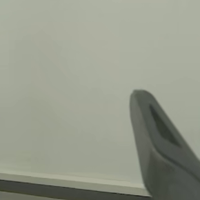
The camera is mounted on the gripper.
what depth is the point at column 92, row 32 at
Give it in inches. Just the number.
23.2
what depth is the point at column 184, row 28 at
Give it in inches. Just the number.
21.9
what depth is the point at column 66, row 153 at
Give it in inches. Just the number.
29.0
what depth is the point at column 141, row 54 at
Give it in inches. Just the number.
23.3
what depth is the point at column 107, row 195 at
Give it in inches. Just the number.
30.1
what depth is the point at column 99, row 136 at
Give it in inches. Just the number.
27.4
